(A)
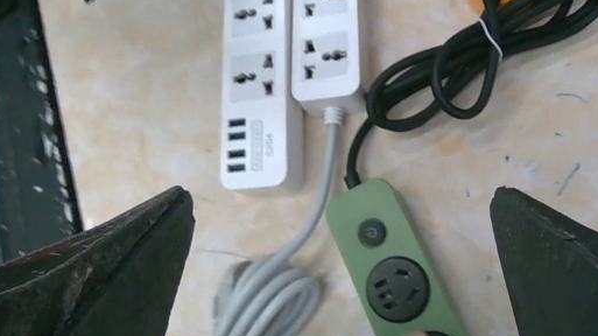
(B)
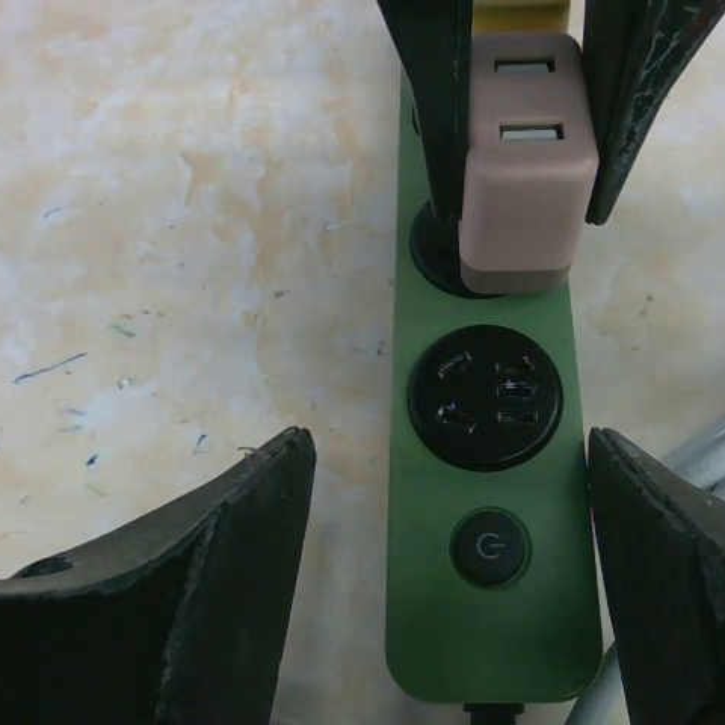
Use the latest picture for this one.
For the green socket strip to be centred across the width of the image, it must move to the left.
